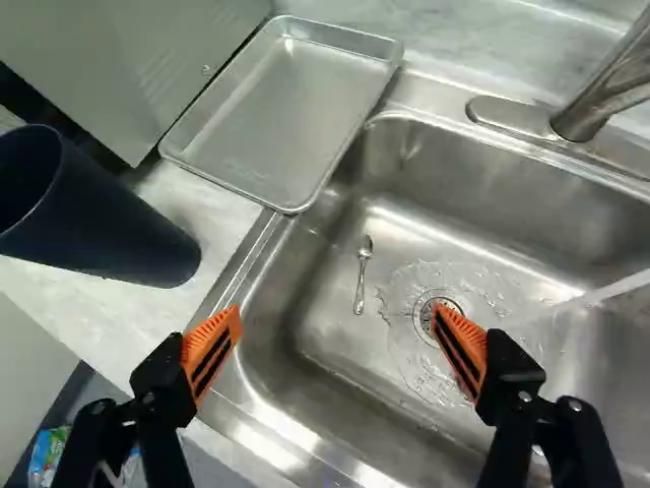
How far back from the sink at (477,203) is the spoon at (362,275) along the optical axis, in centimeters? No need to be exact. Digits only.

7

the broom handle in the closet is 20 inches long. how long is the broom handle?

the broom handle is 20 inches long.

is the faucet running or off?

running

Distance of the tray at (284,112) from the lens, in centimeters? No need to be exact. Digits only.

36

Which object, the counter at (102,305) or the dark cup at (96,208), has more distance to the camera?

counter

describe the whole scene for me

a two-fingered gripper with orange tips is reaching over a stainless steel sink that has a small spoon in it and water around the drain. a shallow metal tray rests by the sink's edge, and a dark cup-like container stands on the pale counter to the left. part of a metal faucet shows at the top right.

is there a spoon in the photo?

yes, there's a small metal spoon lying in the sink.

